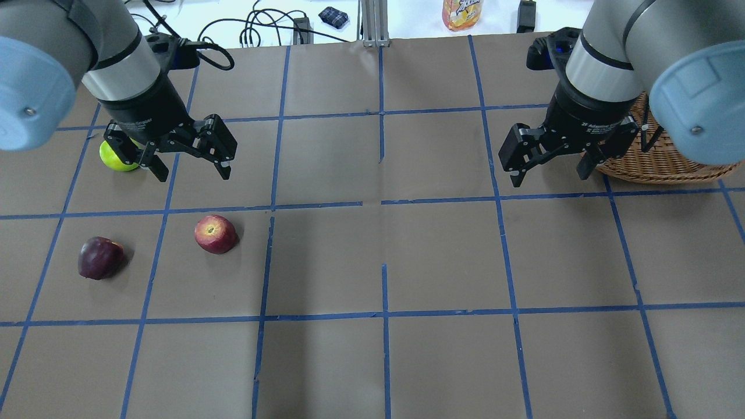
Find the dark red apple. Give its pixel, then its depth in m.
(99, 258), 0.798 m
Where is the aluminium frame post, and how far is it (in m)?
(373, 13), 0.975 m
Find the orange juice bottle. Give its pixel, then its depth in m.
(456, 14), 1.140 m
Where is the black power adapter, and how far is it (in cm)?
(525, 14), 115.8 cm
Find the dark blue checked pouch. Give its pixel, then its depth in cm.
(336, 18), 120.8 cm
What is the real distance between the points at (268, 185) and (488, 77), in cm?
59.5
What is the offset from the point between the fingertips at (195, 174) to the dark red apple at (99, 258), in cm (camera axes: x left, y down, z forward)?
28.1, 14.7, 20.8
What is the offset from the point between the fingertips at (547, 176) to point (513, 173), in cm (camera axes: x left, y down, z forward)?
5.6, -0.2, -2.6
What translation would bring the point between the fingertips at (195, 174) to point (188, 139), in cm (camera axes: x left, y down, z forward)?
-2.5, -3.6, -7.8
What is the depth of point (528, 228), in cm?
84.1
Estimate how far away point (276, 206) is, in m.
0.900
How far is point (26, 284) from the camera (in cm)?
85.0
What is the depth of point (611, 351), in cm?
73.9
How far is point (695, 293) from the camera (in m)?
0.773
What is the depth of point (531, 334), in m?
0.756
